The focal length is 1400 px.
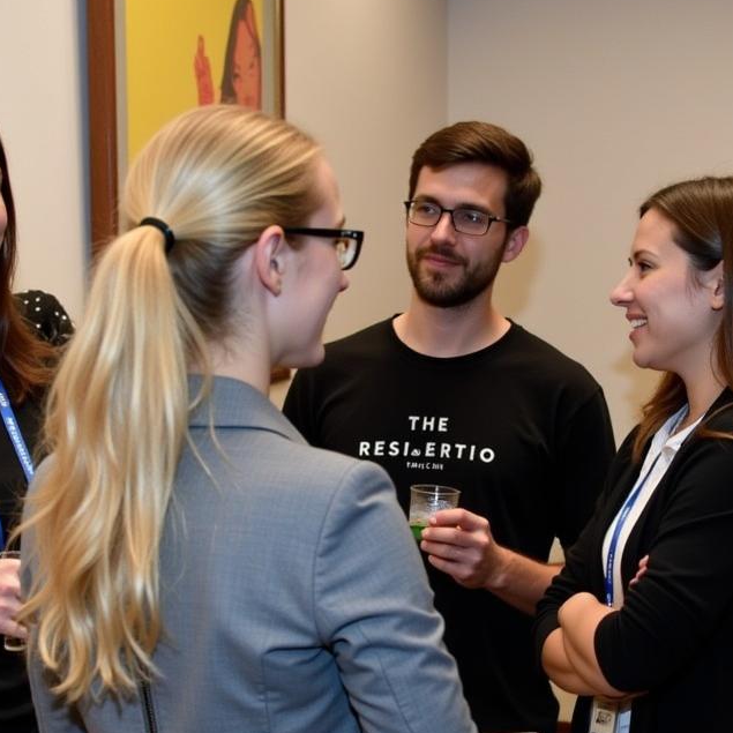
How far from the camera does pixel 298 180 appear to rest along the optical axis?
1.42 meters

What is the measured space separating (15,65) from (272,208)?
1.76m

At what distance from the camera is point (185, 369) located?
4.38ft

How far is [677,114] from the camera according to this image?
4.89m

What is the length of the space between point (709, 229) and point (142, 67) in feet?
5.93

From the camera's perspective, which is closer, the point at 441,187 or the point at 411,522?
the point at 411,522

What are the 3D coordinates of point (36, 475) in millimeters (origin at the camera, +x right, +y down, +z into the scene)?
(-340, 112, 1455)

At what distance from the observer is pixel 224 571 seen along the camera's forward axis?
129cm

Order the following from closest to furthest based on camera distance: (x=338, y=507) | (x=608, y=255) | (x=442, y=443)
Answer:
(x=338, y=507)
(x=442, y=443)
(x=608, y=255)

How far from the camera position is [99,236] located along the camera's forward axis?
10.5 ft

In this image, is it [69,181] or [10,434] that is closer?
[10,434]

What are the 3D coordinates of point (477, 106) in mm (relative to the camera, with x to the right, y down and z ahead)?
(404, -942, 5147)

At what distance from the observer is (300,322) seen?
1.43m

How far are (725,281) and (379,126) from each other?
2.83 m

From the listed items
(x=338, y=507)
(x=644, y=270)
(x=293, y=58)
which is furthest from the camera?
(x=293, y=58)

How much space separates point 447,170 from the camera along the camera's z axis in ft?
8.58

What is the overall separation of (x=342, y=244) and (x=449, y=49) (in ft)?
12.7

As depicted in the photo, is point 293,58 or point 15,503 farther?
point 293,58

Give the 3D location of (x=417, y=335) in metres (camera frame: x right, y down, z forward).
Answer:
(0.09, -0.06, 2.60)

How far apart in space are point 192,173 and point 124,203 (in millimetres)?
102

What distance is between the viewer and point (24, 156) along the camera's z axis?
9.88ft

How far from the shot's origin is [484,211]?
2.59 meters

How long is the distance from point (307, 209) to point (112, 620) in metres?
0.45
